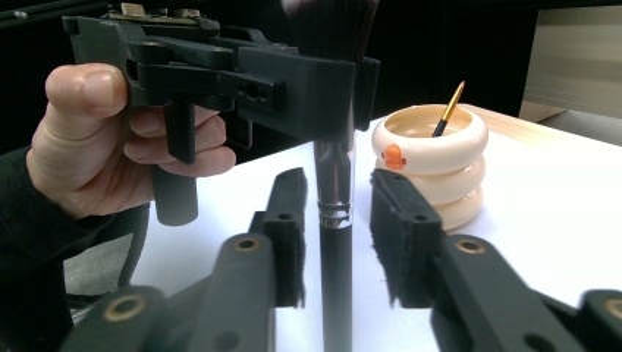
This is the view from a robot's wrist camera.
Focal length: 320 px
Give the 3D distance separating the spot at pixel column 109, row 44 and the spot at pixel column 427, row 151.
I get 22.3 cm.

If you measured from the camera, how much farther would the spot at pixel column 390, row 166 be than the spot at pixel column 109, row 44?
14.6 cm, approximately.

the depth at the spot at pixel column 126, row 198?
Around 21.6 cm.

What's the spatial distance between the spot at pixel column 561, row 239 and the spot at pixel column 390, row 166?
~15.5 cm

Estimate depth: the spot at pixel column 427, row 151.
Approximately 25.9 cm.

Depth estimate for the spot at pixel column 531, row 229, please.
Roughly 28.4 cm from the viewpoint.

distance from the spot at pixel column 531, row 229 to the spot at pixel column 594, row 72?
That's roughly 140.3 cm.

